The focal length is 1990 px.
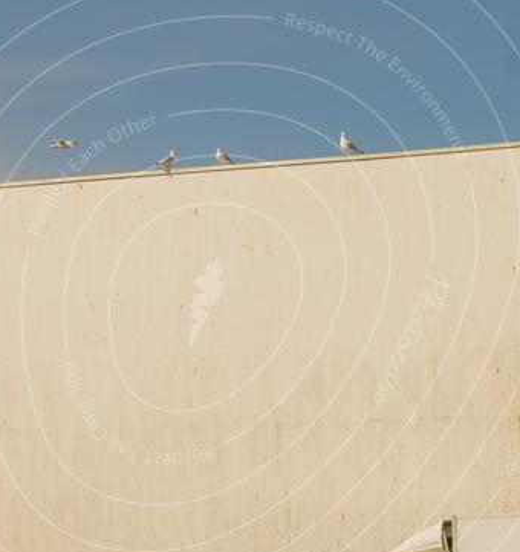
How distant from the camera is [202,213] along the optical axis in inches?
1460

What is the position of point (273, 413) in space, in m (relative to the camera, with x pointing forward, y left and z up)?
(36.46, -0.24, -2.52)

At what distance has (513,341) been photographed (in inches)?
1371

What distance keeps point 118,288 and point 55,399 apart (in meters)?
2.47

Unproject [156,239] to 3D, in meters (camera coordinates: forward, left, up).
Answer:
(37.44, 1.94, 0.69)

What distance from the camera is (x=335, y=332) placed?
118 ft

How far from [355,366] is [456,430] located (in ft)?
7.15

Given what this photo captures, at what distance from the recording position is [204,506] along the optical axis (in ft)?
120

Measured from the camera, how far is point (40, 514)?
37829 millimetres

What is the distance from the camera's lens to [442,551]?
32.1 metres

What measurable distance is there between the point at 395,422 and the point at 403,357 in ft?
3.88

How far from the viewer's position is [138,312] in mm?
37574

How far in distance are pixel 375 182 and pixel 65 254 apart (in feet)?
20.8

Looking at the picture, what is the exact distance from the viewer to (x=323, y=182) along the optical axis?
36248 millimetres

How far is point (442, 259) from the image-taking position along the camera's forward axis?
35194mm

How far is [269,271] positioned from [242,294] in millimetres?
707

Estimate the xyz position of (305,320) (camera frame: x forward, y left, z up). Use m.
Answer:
(36.31, -0.82, -0.81)

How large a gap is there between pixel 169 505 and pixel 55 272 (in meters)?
5.00
